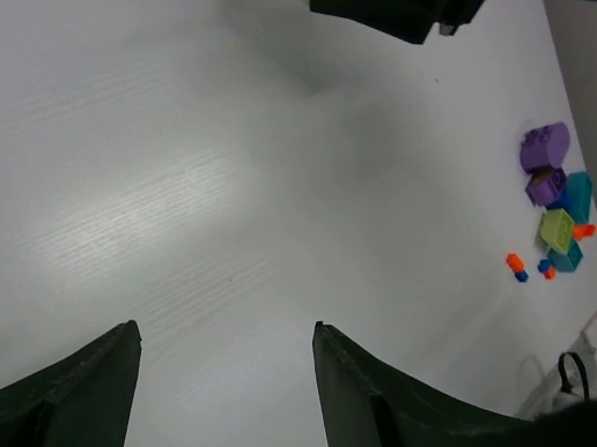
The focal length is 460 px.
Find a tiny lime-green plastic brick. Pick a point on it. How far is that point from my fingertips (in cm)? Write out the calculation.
Where the fingertips would meet: pixel (224, 334), depth ≈ 14.9 cm
Tiny lime-green plastic brick: pixel (558, 225), depth ≈ 55.0 cm
Forward = object depth - fingertip depth = 55.0 - 14.9 = 40.1 cm
Right of the fingertips ≈ 39.1 cm
Down from the fingertips ≈ -8.2 cm
Straight-line distance = √(forward² + right² + down²) = √(40.1² + 39.1² + (-8.2)²) = 56.6 cm
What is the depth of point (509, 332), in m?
0.530
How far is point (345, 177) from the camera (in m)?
0.406
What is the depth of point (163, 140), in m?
0.321
